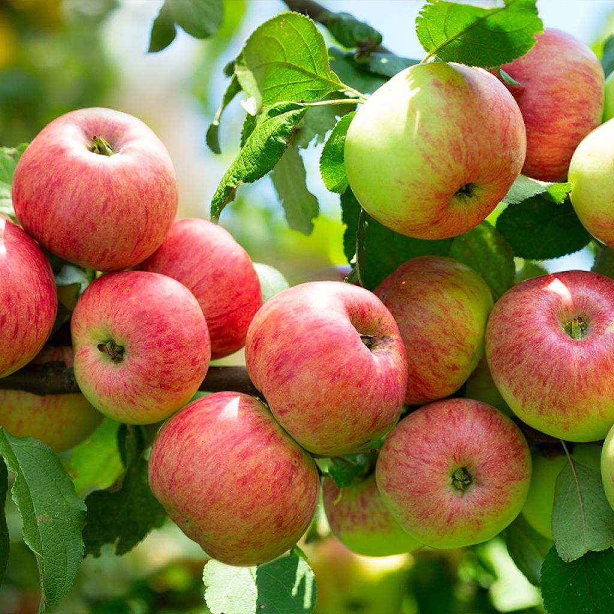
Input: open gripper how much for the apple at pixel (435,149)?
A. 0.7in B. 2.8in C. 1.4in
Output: B. 2.8in
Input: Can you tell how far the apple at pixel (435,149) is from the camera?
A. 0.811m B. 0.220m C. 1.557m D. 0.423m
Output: D. 0.423m
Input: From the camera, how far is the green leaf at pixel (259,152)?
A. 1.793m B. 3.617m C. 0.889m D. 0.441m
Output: D. 0.441m
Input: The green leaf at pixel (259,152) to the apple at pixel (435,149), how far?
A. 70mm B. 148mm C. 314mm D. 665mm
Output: A. 70mm
